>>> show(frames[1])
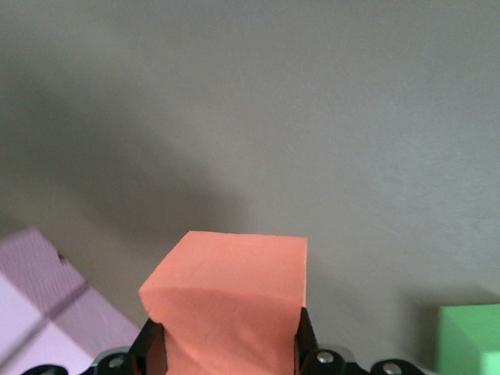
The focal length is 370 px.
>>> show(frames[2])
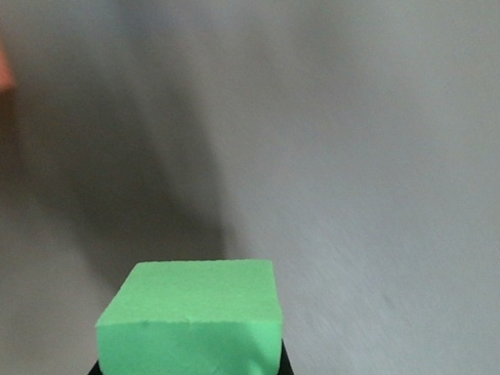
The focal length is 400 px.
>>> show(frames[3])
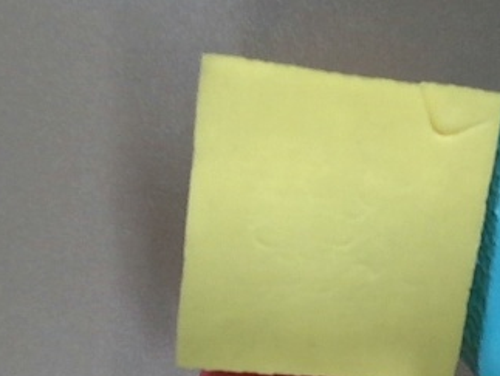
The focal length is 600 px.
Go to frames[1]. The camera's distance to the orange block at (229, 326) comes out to 13 cm.
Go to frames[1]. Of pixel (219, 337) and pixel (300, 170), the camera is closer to pixel (219, 337).
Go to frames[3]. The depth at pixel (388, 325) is 12 cm.
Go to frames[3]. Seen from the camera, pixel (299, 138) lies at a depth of 12 cm.
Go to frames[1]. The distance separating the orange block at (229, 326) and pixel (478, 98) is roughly 24 cm.
